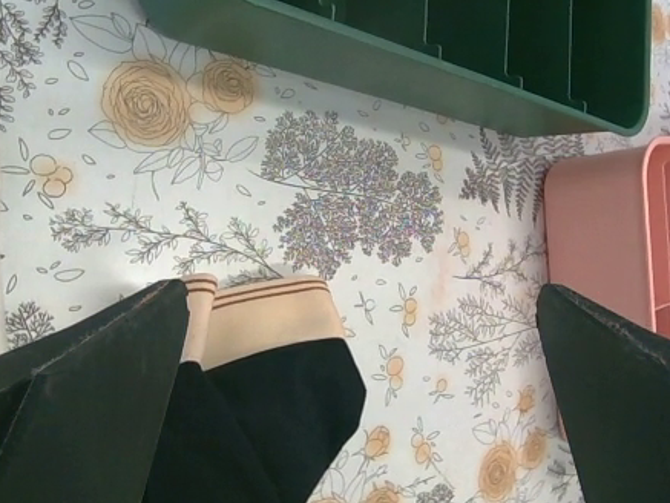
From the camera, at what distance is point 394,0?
0.951 feet

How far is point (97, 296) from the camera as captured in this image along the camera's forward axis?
0.26m

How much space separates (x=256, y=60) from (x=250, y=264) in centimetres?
9.9

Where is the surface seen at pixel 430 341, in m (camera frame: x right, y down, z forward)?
(0.059, 0.055, 0.371)

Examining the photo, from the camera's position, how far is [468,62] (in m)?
0.33

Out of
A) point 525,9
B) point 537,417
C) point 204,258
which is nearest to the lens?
point 204,258

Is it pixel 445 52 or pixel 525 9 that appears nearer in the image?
pixel 445 52

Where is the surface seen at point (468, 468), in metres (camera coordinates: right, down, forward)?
(0.088, 0.142, 0.395)

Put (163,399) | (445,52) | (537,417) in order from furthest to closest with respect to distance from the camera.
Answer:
1. (537,417)
2. (445,52)
3. (163,399)

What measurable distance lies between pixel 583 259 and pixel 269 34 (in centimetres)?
28.1

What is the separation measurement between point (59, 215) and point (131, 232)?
0.097 ft

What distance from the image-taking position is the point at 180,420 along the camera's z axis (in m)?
0.21

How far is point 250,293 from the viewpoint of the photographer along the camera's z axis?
0.933ft

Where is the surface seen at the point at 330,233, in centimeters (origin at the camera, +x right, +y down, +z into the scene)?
(-0.2, -1.0, 32.6)

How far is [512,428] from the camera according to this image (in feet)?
1.38

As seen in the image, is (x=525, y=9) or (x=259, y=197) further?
(x=525, y=9)

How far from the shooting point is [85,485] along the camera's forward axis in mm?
102

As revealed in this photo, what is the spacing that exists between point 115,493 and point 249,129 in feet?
0.69

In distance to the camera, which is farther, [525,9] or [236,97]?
[525,9]

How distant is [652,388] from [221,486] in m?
0.17

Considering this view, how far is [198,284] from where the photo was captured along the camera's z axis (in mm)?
221

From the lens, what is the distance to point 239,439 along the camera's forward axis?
21.7 centimetres

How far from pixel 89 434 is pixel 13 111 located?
0.590ft
